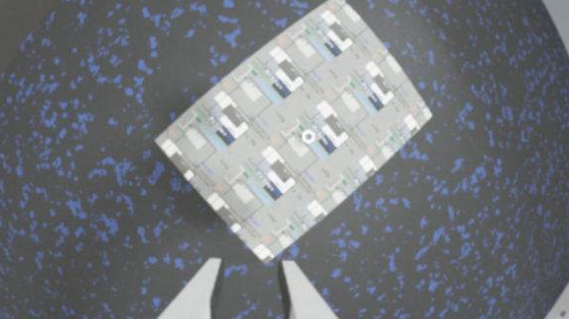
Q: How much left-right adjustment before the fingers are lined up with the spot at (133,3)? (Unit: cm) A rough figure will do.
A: 12 left
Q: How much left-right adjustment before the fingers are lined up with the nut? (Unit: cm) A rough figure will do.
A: 5 right
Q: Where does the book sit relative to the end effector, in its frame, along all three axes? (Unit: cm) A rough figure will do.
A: 1 right, 8 up, 10 forward
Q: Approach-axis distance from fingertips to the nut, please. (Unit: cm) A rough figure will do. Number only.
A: 9
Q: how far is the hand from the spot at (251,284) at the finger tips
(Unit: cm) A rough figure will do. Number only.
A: 14
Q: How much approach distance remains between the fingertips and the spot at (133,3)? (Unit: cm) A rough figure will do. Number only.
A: 11
